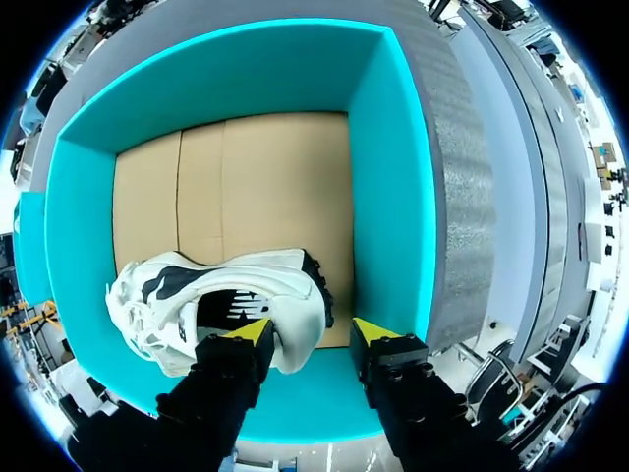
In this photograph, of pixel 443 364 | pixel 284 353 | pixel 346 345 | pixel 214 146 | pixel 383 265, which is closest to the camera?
pixel 284 353

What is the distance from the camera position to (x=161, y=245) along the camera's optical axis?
0.21 metres

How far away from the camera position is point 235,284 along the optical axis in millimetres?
134

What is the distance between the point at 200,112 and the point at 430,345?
438 millimetres

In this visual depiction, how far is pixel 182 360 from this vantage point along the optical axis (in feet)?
0.39

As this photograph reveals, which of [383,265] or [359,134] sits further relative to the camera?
[359,134]

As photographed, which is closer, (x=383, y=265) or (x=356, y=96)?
(x=383, y=265)

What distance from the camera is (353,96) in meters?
0.17

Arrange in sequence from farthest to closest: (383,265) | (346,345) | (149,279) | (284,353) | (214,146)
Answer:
1. (346,345)
2. (214,146)
3. (149,279)
4. (383,265)
5. (284,353)

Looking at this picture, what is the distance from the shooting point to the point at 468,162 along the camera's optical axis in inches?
9.07

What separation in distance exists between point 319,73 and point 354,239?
0.558ft

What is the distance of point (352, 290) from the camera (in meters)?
0.23

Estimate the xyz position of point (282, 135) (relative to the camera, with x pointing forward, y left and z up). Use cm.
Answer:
(20.9, 3.4, 11.8)

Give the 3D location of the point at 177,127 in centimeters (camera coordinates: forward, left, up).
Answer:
(19.2, 17.2, 14.4)

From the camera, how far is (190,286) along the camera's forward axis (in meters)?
0.13

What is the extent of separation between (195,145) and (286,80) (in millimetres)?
137

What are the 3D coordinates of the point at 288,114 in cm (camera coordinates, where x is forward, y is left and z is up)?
(20.7, 2.8, 14.6)

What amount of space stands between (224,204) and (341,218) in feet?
0.42

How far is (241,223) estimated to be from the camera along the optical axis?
0.21 meters

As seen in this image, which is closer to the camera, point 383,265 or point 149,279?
point 383,265

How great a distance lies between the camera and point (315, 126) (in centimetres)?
21.0

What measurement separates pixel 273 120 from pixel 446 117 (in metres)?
0.25

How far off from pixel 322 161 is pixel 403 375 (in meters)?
0.21
